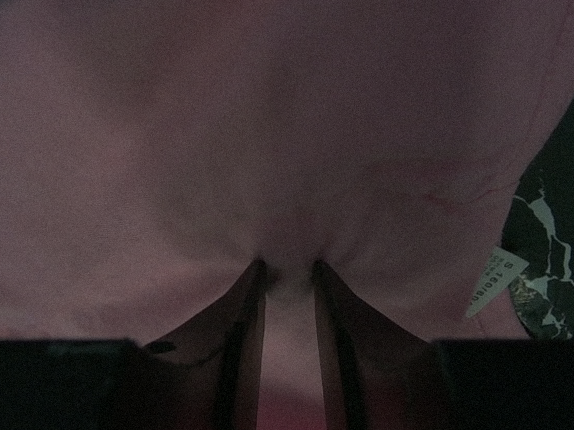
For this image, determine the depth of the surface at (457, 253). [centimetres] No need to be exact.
Seen from the camera, the surface at (457, 253) lies at a depth of 14cm.

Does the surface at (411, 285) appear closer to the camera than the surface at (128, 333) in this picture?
yes

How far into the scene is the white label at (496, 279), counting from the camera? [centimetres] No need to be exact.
Along the camera's viewing axis, the white label at (496, 279) is 15cm out.

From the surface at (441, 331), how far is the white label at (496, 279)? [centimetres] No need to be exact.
The distance separating the surface at (441, 331) and the white label at (496, 279) is roughly 3cm.

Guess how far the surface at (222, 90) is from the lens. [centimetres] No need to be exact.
The surface at (222, 90) is at a depth of 11cm.

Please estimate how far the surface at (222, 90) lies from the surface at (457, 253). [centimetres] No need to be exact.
Between the surface at (222, 90) and the surface at (457, 253), the distance is 9cm.

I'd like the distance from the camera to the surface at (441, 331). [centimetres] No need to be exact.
From the lens, the surface at (441, 331) is about 16cm away.

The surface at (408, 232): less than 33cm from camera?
yes

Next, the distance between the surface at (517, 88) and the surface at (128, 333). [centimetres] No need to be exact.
The estimated distance from the surface at (128, 333) to the surface at (517, 88) is 17cm.

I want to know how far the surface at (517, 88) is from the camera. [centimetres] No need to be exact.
The distance from the camera to the surface at (517, 88) is 11cm.

